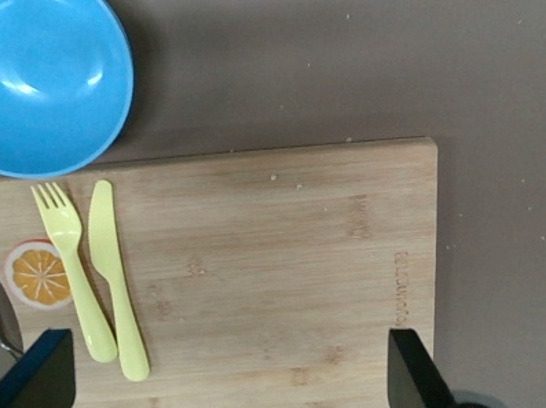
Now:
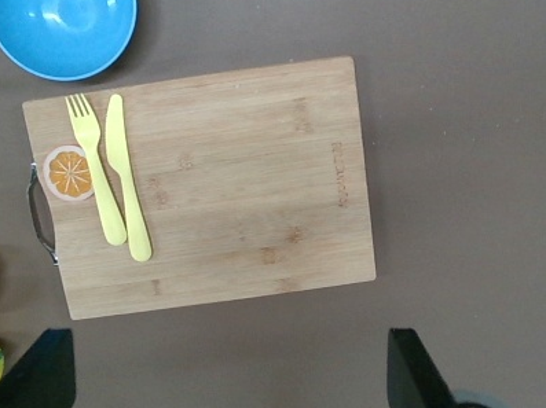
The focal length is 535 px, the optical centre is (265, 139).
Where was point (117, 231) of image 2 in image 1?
[105, 346]
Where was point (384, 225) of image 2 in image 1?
[448, 343]
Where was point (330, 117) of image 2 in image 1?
[397, 220]
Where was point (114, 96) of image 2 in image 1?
[101, 183]
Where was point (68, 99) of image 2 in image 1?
[35, 188]
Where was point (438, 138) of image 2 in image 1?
[534, 244]
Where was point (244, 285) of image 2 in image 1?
[265, 407]
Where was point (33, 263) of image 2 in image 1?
out of view
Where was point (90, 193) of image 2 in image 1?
[68, 300]
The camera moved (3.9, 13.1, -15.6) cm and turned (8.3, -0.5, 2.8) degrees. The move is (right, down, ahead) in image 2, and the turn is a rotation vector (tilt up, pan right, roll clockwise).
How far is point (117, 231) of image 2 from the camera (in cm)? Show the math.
Same point in image 1: (105, 346)
Lens distortion: small
Corrected for the turn = (105, 346) rotated by (-8.3, 0.5, -2.8) degrees = (112, 449)
Disparity in y = 449 − 231 = 218 px
Pixels from centre = 449 − 139 = 310 px
Depth = (focal length × move down − pixels from centre × move ahead) ÷ disparity = (535 × 13.1 − 310 × (-15.6)) ÷ 218 = (7008.5 − (-4836)) ÷ 218 = 11844.5 ÷ 218 = 54.3 cm
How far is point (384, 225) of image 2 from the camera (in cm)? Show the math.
Same point in image 1: (448, 343)
Lens distortion: small
Corrected for the turn = (448, 343) rotated by (-8.3, 0.5, -2.8) degrees = (479, 428)
Disparity in y = 428 − 225 = 203 px
Pixels from centre = 428 − 139 = 289 px
Depth = (focal length × move down − pixels from centre × move ahead) ÷ disparity = (535 × 13.1 − 289 × (-15.6)) ÷ 203 = (7008.5 − (-4508.4)) ÷ 203 = 11516.9 ÷ 203 = 56.7 cm
